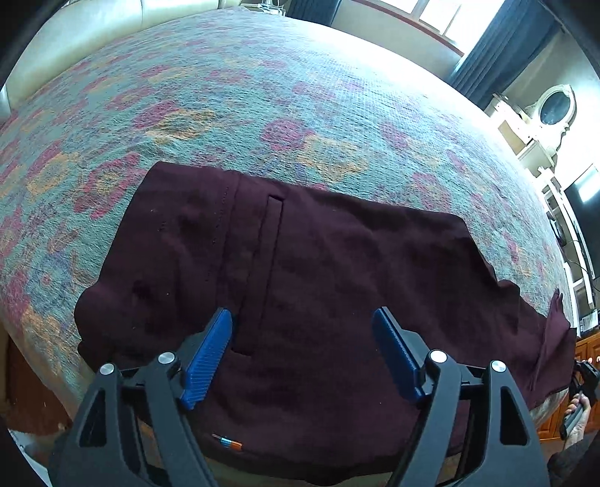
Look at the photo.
- I'd like to know the distance between the surface at [463, 328] and the patterned bed at [263, 94]. Measure in centimetres.
- ~36.6 cm
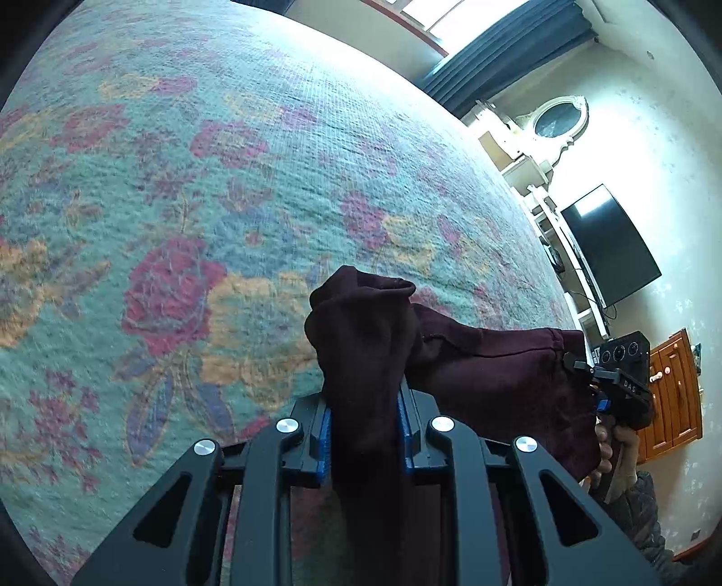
- I'd like to know the distance between the surface at [162, 444] and the teal floral blanket at [225, 180]. Measure in centimetres.
- ~16.4 cm
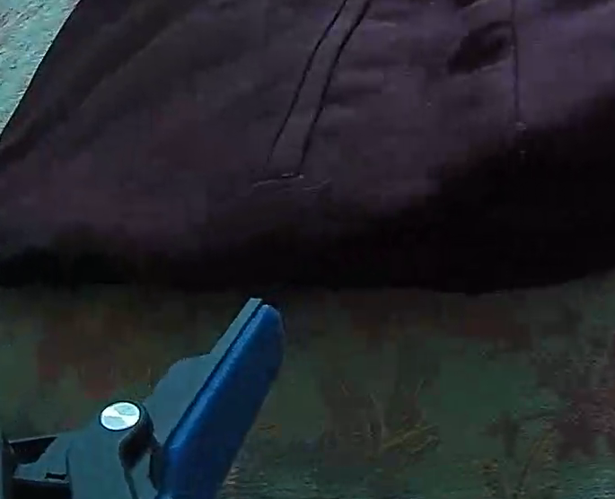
- I'd like to know the distance between the surface at [394, 315] and the surface at [459, 237]. Measure in centimetres.
- ~3.3 cm
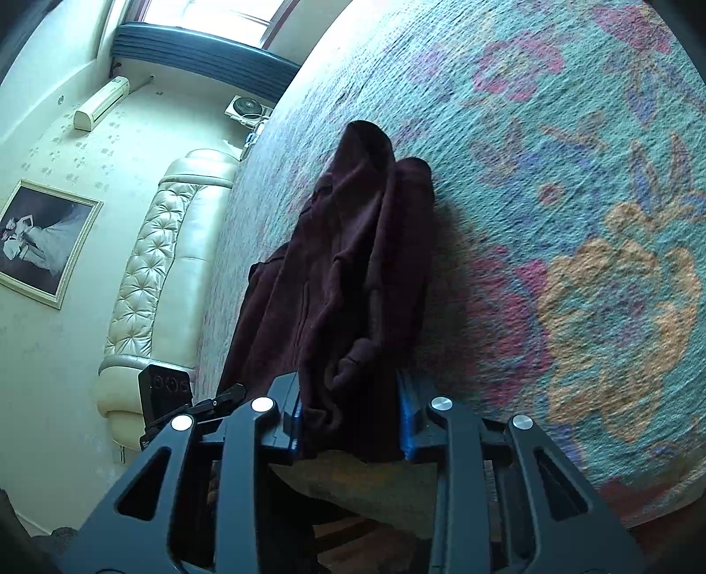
- I'd like to know the distance between the cream tufted headboard at [150, 282] and the surface at [261, 442]. Measure in centimetres.
- ~167.9 cm
